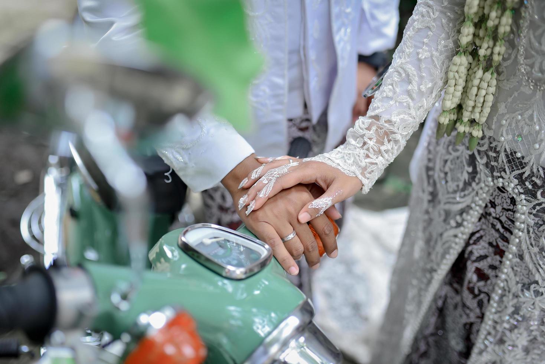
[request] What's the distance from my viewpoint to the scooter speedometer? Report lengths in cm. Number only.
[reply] 73.4
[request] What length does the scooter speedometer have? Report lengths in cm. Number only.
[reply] 12.0
